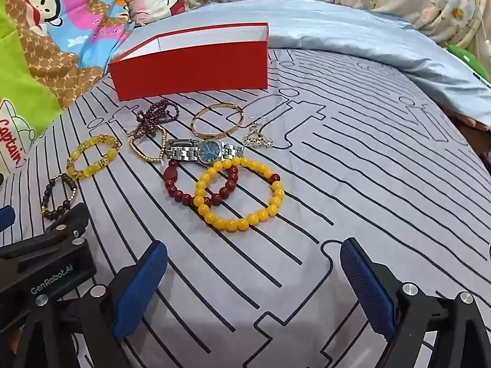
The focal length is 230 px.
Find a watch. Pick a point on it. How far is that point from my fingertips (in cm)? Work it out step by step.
Where the fingertips would meet: at (256, 244), depth ~ 12.9 cm
Watch: at (200, 151), depth ~ 18.9 cm
Forward = object depth - fingertip depth = 18.9 - 12.9 = 6.0 cm
Right of the fingertips ~ -4.6 cm
Down from the fingertips ~ -6.1 cm
Total distance = sqrt(forward**2 + right**2 + down**2) = sqrt(6.0**2 + (-4.6)**2 + (-6.1)**2) = 9.7 cm
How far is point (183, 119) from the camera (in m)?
0.24
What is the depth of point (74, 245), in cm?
8.2
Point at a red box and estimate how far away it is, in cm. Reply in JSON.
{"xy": [221, 56], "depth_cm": 24.8}
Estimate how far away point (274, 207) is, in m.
0.15
